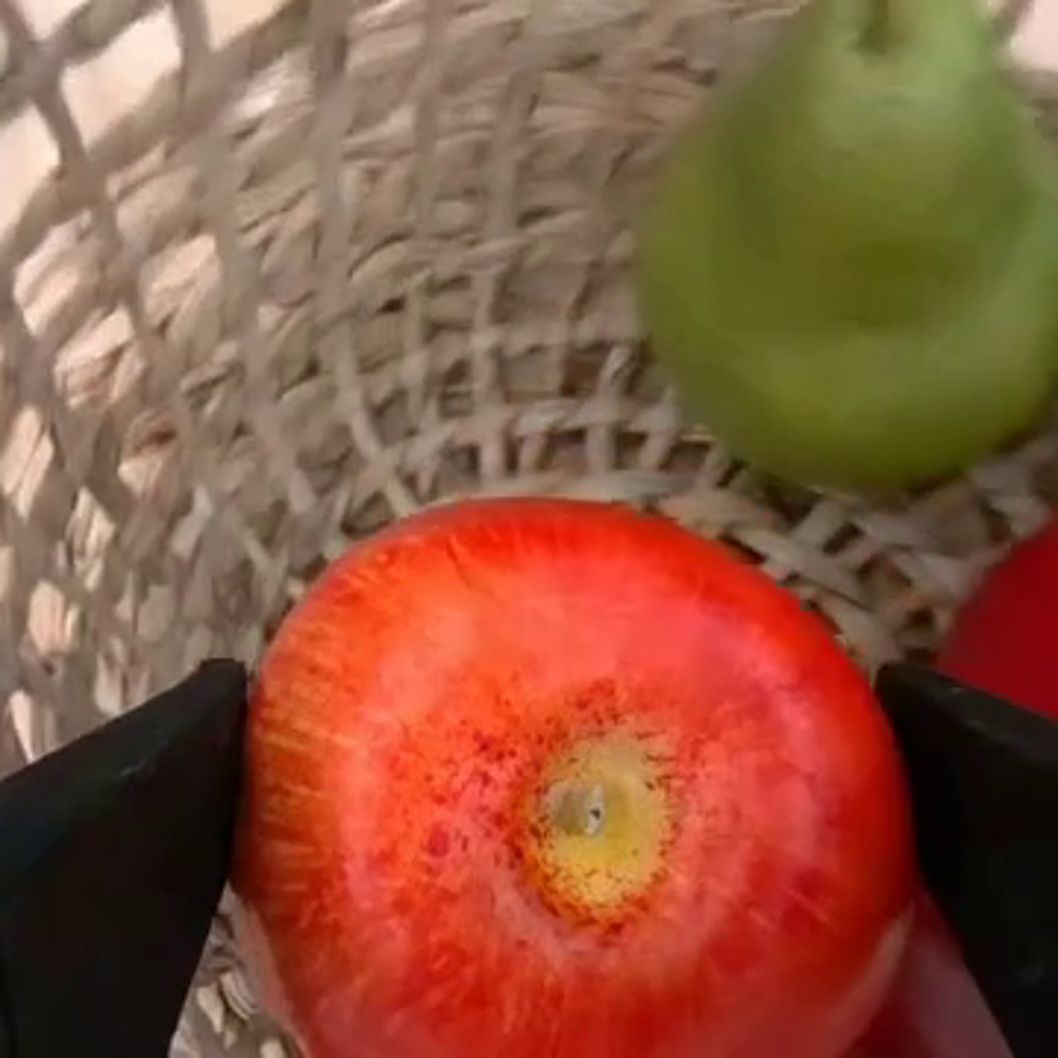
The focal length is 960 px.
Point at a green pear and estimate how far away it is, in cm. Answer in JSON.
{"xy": [868, 245], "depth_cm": 14.9}
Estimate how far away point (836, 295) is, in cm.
15.6
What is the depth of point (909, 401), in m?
0.161
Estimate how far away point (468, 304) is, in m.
0.224
